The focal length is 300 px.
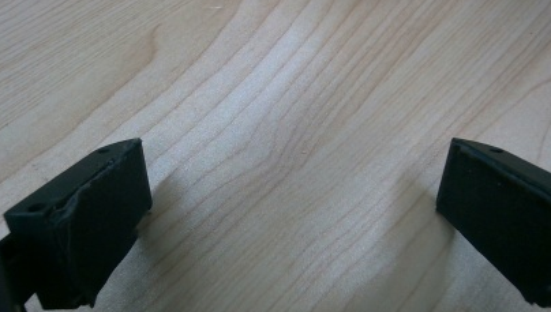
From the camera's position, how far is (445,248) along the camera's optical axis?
0.09 m

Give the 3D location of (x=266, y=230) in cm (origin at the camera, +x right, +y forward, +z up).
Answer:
(-0.3, 9.1, -2.3)

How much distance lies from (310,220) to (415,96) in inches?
2.46

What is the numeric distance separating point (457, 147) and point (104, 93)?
0.389ft

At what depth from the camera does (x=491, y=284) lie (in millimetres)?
86

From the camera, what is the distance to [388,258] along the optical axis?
89 mm

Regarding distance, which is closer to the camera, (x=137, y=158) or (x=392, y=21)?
(x=137, y=158)

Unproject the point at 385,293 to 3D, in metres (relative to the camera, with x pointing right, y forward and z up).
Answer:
(0.032, 0.085, -0.040)

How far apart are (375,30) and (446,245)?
8.7 centimetres

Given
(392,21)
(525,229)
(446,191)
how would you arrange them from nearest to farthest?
(525,229) < (446,191) < (392,21)

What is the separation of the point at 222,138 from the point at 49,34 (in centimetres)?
8.8

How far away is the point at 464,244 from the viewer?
9.0 centimetres

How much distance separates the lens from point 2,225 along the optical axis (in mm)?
90

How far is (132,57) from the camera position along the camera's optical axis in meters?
0.12

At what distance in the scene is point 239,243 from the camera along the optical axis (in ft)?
0.29

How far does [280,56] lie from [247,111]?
0.03m

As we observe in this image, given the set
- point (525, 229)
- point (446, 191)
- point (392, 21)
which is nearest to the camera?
point (525, 229)

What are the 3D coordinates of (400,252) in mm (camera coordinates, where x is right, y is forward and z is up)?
(38, 89, -29)

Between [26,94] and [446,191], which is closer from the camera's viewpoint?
[446,191]

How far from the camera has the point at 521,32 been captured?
0.409 feet

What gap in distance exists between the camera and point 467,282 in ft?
0.28

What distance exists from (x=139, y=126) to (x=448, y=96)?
0.11m
